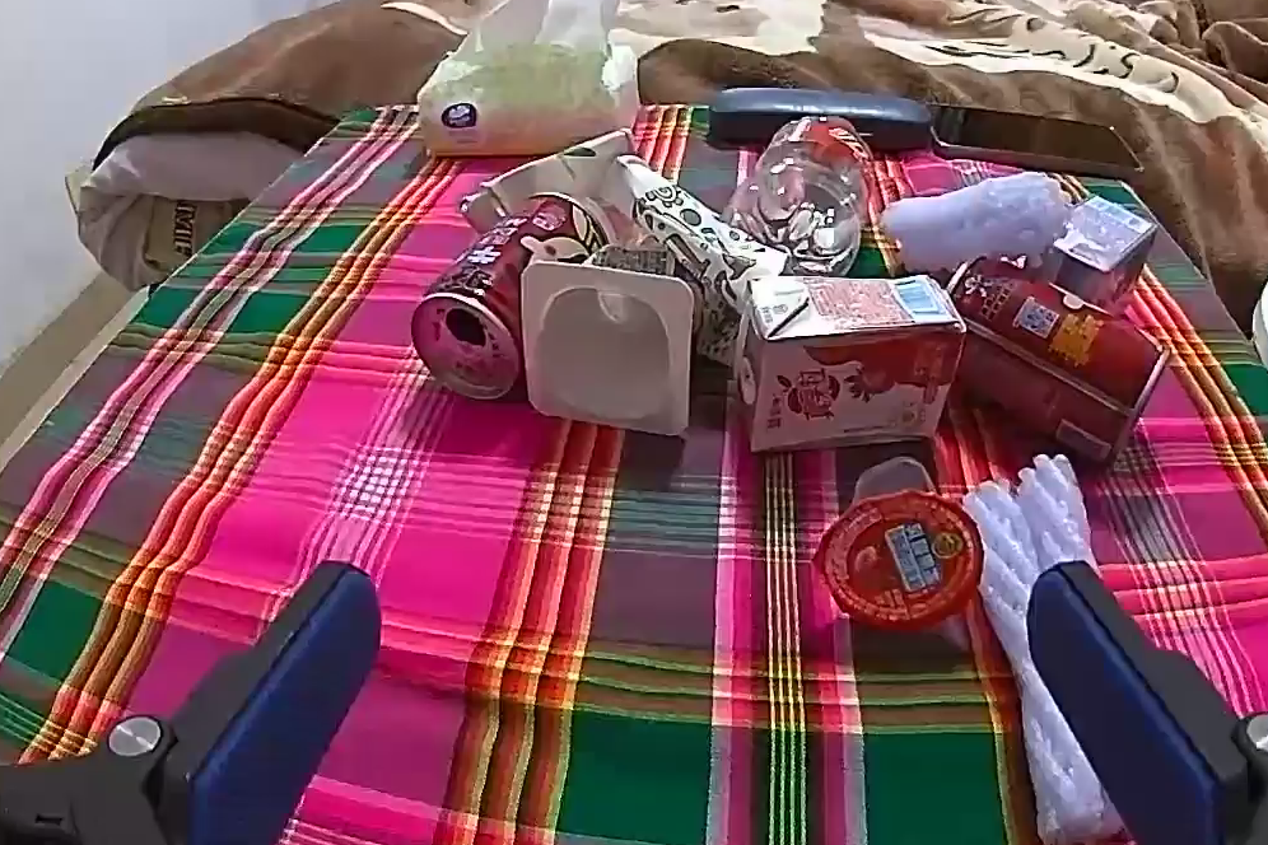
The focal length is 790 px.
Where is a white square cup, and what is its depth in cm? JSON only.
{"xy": [606, 356], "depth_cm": 27.3}
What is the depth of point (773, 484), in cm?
26.2
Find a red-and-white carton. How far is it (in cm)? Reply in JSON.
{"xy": [852, 369], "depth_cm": 25.6}
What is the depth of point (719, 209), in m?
0.43
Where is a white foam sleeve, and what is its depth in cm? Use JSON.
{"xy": [1012, 591], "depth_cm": 19.9}
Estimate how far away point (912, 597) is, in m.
0.21
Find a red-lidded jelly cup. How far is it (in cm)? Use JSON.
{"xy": [899, 554], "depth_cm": 20.3}
